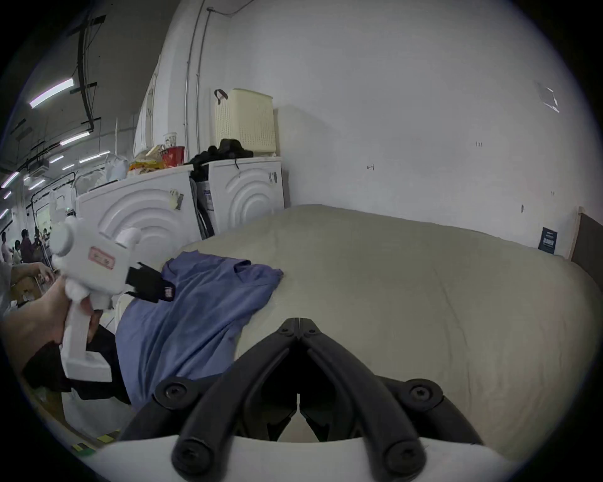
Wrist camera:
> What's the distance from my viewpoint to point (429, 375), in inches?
It's roughly 6.3in from the lens.
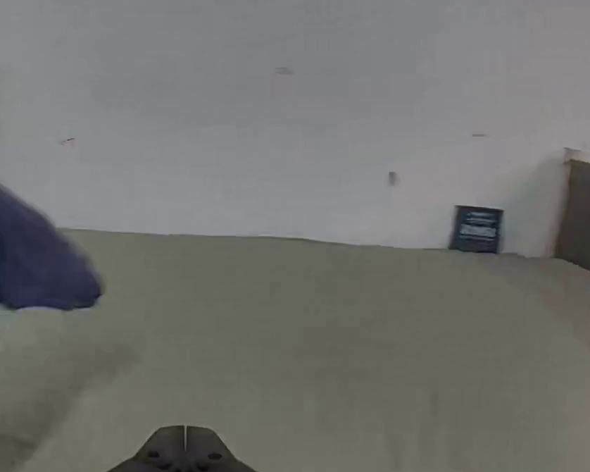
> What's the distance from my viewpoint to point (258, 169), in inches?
It's roughly 44.3in from the lens.
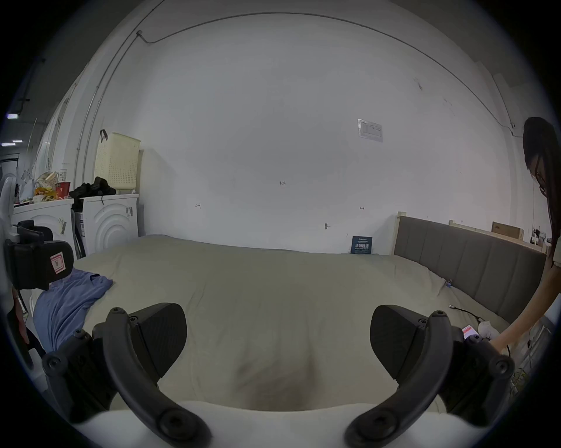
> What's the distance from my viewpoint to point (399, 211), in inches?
It's roughly 43.9in from the lens.
